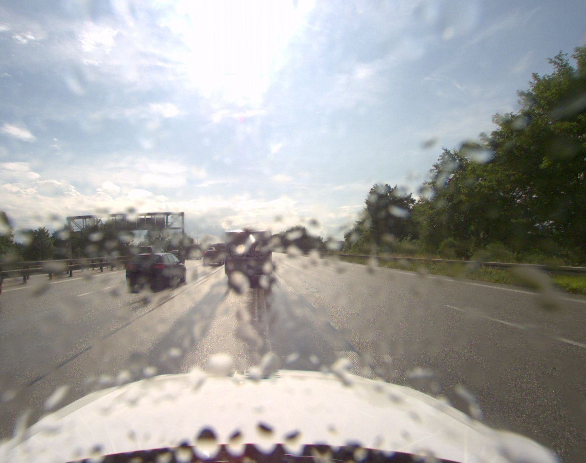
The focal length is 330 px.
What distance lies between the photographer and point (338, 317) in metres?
7.10

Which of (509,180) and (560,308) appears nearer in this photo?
(560,308)

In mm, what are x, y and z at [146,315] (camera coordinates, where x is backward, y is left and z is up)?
(-7127, 3444, -1933)

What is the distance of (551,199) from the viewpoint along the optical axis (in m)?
18.1

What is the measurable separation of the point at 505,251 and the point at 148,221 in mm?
50909

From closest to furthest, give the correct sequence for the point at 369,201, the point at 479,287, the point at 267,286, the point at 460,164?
the point at 479,287 → the point at 267,286 → the point at 460,164 → the point at 369,201

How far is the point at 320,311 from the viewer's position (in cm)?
785

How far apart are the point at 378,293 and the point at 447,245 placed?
14.8 meters

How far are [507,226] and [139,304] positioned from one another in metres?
23.9

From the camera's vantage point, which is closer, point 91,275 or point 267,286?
point 267,286

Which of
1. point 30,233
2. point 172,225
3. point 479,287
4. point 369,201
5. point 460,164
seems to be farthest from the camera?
point 30,233

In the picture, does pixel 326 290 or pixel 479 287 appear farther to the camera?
pixel 479 287

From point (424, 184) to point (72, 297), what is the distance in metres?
26.1

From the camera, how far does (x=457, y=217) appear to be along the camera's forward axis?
29.8 m

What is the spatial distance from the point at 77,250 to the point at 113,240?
334 inches

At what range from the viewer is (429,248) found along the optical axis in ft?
86.0

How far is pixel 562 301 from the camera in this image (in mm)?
9657

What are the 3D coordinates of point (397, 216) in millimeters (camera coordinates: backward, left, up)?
(-38141, -11123, 1571)

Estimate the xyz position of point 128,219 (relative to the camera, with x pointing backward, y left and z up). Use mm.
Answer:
(-54059, 29075, 2068)

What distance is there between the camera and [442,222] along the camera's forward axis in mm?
26899

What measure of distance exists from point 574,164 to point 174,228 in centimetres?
5017

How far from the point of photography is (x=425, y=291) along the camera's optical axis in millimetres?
11538

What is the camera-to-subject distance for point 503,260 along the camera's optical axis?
1834 centimetres
